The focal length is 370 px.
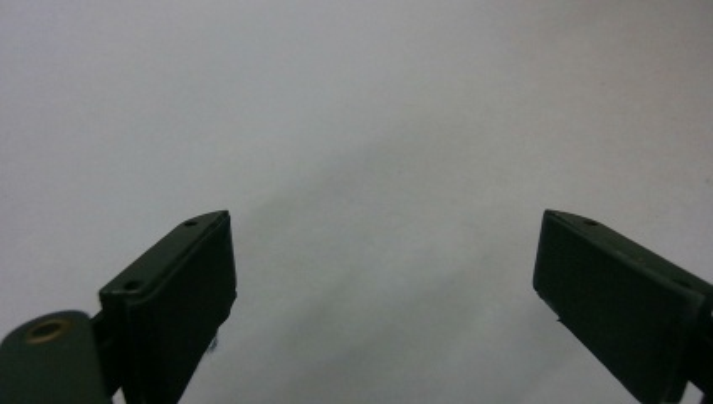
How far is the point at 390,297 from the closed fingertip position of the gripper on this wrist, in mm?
28

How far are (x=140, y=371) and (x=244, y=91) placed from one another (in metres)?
0.15

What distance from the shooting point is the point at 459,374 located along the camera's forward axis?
11.3 cm

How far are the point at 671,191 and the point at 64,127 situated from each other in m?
0.27

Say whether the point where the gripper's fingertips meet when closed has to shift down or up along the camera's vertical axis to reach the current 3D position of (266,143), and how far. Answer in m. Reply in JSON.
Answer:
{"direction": "up", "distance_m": 0.034}

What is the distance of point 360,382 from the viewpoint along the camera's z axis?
114 millimetres

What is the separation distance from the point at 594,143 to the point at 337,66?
4.84 inches

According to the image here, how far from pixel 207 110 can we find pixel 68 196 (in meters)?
0.07

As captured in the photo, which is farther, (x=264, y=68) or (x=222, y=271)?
(x=264, y=68)

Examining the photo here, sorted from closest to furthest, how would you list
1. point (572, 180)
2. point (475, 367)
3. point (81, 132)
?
point (475, 367) < point (572, 180) < point (81, 132)

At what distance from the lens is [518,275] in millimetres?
126

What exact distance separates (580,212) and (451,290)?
0.191 feet

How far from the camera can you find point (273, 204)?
5.87 inches

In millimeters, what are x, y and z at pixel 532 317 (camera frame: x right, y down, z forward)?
(57, 38, 119)

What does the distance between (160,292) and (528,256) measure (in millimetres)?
116

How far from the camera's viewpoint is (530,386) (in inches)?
4.30

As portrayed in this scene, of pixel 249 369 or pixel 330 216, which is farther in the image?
pixel 330 216

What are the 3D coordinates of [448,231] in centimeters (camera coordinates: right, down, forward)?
(3.4, 1.1, 13.6)

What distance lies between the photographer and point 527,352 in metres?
0.11

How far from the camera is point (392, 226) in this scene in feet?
0.46

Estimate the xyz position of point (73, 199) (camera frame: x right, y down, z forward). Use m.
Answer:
(-0.125, -0.001, 0.160)

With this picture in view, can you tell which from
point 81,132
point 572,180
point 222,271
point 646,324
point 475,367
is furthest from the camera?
point 81,132

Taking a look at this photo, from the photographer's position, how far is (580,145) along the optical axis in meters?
0.15

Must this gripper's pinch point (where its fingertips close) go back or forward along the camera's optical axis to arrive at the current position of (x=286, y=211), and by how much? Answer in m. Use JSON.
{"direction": "forward", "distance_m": 0.034}

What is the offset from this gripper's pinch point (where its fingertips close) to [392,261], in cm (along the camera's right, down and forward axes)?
(0.3, 1.4, 1.9)

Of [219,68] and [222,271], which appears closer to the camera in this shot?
[222,271]

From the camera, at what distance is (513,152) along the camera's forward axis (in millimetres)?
151
